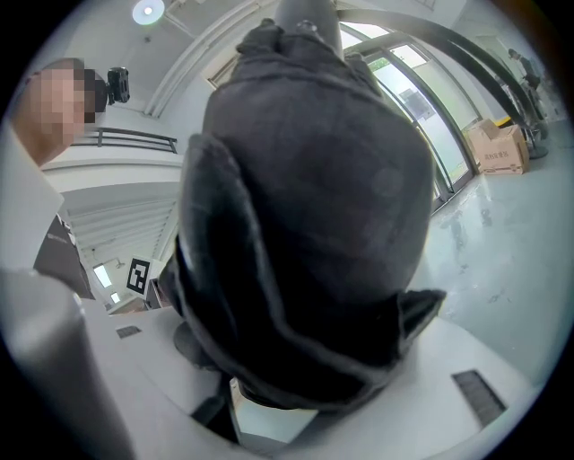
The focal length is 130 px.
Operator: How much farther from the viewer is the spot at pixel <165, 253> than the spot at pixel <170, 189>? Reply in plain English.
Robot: The camera's distance to the spot at pixel <165, 253> is greater than its distance to the spot at pixel <170, 189> by 1.47 m.
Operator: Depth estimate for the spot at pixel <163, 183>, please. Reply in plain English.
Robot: Relative to the camera, the spot at pixel <163, 183> sits at a depth of 1.38 m.
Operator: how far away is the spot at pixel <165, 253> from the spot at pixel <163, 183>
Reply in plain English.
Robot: Taking depth into account, the spot at pixel <163, 183> and the spot at pixel <165, 253> are 2.83 m apart.
